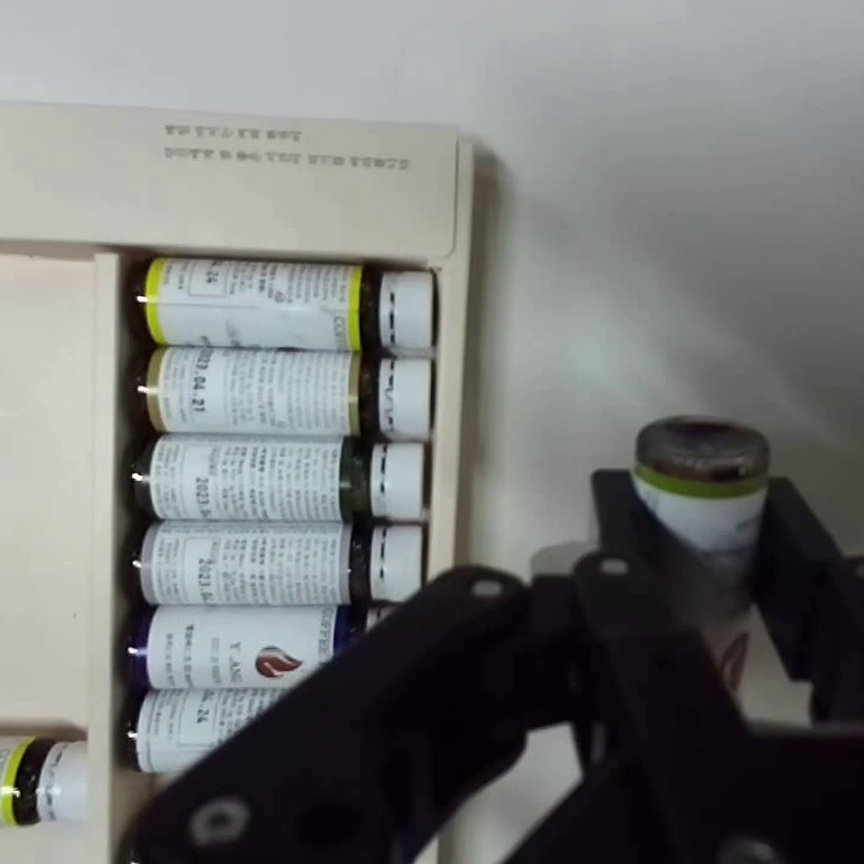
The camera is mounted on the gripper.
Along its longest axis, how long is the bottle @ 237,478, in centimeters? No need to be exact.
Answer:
8
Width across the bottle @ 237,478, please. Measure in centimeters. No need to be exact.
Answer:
2
